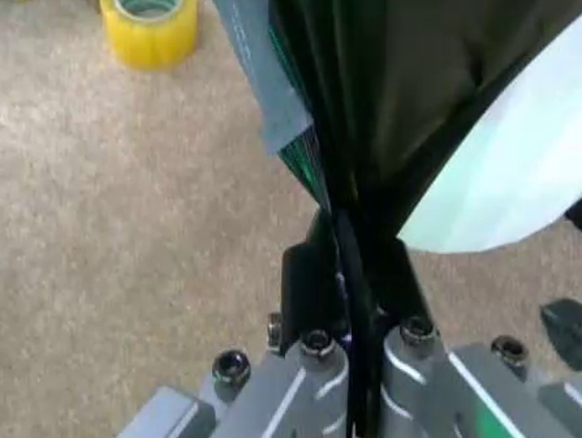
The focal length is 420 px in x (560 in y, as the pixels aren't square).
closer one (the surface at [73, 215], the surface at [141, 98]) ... The surface at [73, 215]
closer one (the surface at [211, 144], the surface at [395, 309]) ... The surface at [395, 309]
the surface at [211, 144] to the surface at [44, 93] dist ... 0.204m
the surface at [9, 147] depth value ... 0.462m
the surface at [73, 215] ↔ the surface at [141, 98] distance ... 0.143m
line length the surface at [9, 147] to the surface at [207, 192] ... 0.220m
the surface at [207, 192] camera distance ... 0.470m
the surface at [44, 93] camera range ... 0.502m
